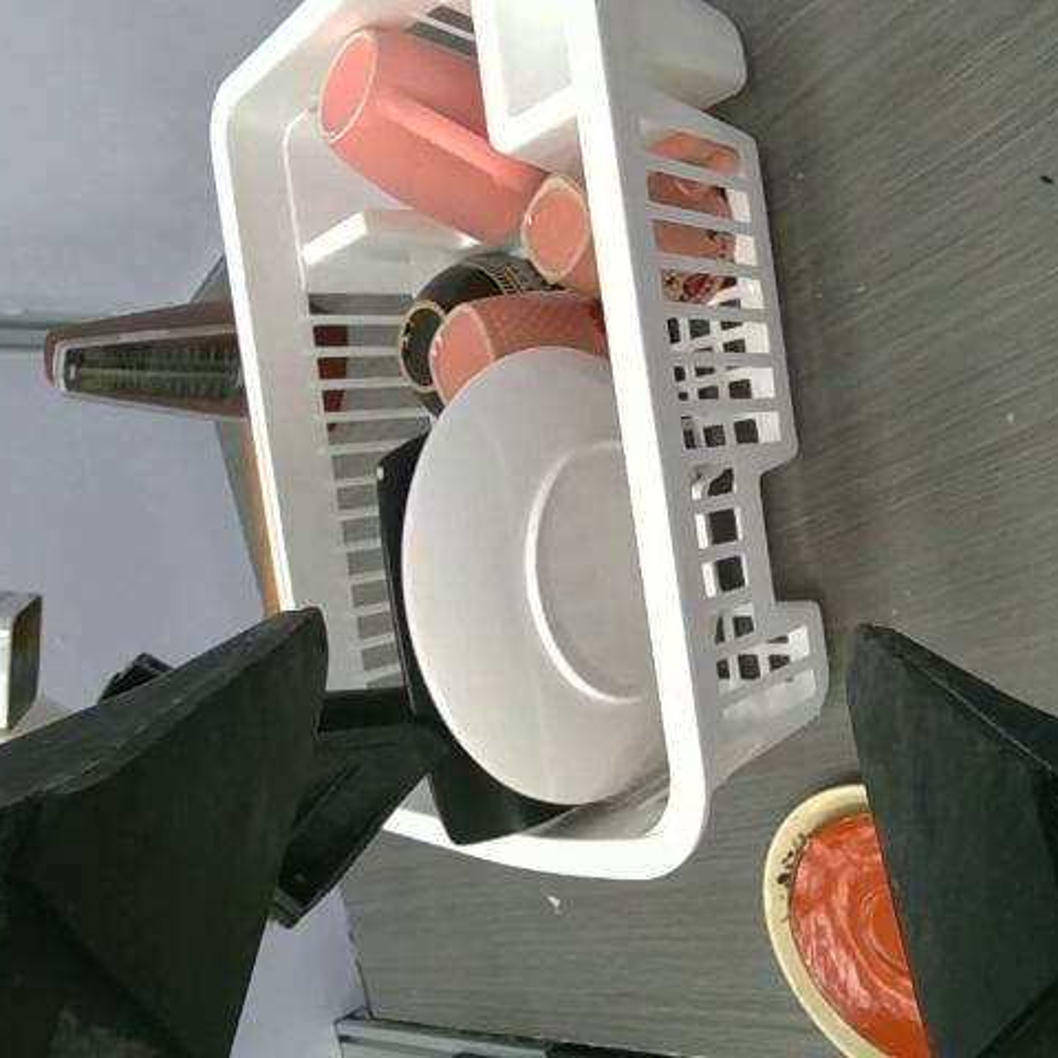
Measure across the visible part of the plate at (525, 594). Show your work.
Actual size ≈ 17.8 cm
Edge pixels: (491, 366), (552, 800)
Apparent size = sqrt((552 - 491)^2 + (800 - 366)^2) = 438 px
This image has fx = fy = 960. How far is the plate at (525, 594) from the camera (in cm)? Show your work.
Depth = focal length * actual size / apparent size = 960 * 17.8 / 438 = 39.0 cm
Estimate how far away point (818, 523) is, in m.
0.47
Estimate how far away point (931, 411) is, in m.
0.42
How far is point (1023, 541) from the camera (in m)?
0.40
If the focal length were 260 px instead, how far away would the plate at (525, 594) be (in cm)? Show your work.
Depth = focal length * actual size / apparent size = 260 * 17.8 / 438 = 10.6 cm
